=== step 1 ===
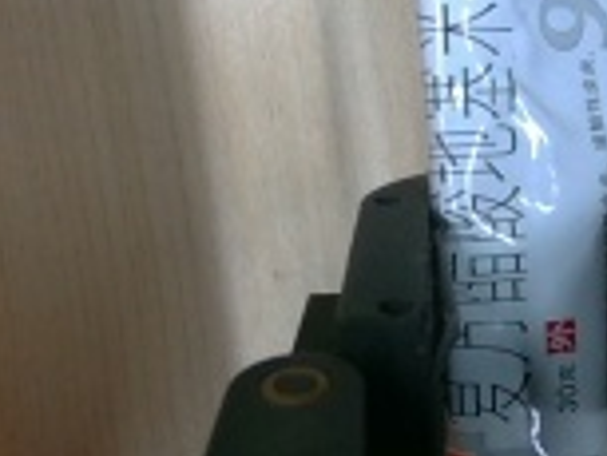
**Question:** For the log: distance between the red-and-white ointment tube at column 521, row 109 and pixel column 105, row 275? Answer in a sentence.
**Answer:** Measured point to point, the red-and-white ointment tube at column 521, row 109 and pixel column 105, row 275 are 76 millimeters apart.

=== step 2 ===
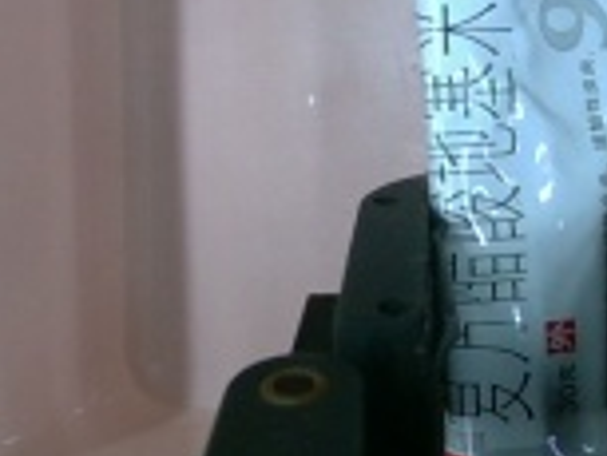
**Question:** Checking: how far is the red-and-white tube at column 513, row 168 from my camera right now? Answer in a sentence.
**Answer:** The distance between the lens and the red-and-white tube at column 513, row 168 is 83 millimeters.

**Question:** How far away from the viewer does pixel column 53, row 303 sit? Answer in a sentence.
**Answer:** In camera coordinates, pixel column 53, row 303 has a depth of 278 millimeters.

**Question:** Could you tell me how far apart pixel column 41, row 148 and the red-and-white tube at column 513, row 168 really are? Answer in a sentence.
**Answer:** From pixel column 41, row 148 to the red-and-white tube at column 513, row 168 it is 215 millimeters.

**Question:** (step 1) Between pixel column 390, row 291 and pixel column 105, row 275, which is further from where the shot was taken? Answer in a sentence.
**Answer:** Of pixel column 105, row 275 and pixel column 390, row 291, the one farther from the camera is pixel column 105, row 275.

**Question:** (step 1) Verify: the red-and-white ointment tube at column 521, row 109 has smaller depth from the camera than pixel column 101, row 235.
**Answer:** Yep

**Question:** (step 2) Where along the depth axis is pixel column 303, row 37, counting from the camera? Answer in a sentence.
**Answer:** The scene depth at pixel column 303, row 37 is 282 millimeters.

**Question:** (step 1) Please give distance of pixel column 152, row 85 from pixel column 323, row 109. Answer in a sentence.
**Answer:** distance from pixel column 152, row 85 to pixel column 323, row 109 is roughly 25 millimeters

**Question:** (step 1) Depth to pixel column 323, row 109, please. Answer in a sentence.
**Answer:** From where the picture was taken, pixel column 323, row 109 is about 125 millimeters away.

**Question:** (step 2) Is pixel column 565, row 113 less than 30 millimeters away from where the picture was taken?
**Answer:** Nope

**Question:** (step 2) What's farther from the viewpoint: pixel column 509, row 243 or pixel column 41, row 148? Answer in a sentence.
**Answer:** Of pixel column 509, row 243 and pixel column 41, row 148, the one with the larger depth is pixel column 41, row 148.

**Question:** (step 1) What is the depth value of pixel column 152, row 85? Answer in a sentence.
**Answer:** The range from the camera to pixel column 152, row 85 is 130 millimeters.

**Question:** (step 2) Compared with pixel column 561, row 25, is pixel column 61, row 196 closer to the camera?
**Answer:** Nope

